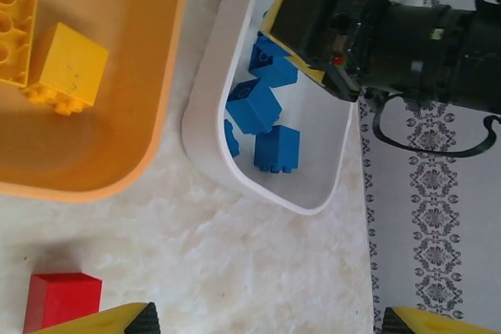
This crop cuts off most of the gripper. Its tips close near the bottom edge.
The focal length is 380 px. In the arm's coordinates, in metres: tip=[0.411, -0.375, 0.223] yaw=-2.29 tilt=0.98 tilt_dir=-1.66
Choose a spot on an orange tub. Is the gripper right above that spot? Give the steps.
Orange tub: pixel (112, 145)
Spot straight below the gripper: (9, 255)
Offset right in the picture ≈ 0.046 m
Offset up in the picture ≈ 0.069 m
Picture right, in the arm's axes = (cos(yaw), sin(yaw)) = (cos(-2.29), sin(-2.29)) = (-0.659, -0.752)
Picture up, in the arm's axes = (-sin(yaw), cos(yaw)) = (0.752, -0.659)
Move = offset right × picture right + offset up × picture up = 0.046 × (-0.659, -0.752) + 0.069 × (0.752, -0.659) = (0.022, -0.080) m
New position = tip + move = (0.411, -0.375) + (0.022, -0.080) = (0.433, -0.455) m
Length of the move = √(0.022² + (-0.080)²) = 0.083 m
Lined up (within 0.02 m)? 0.083 ≥ 0.02, so no
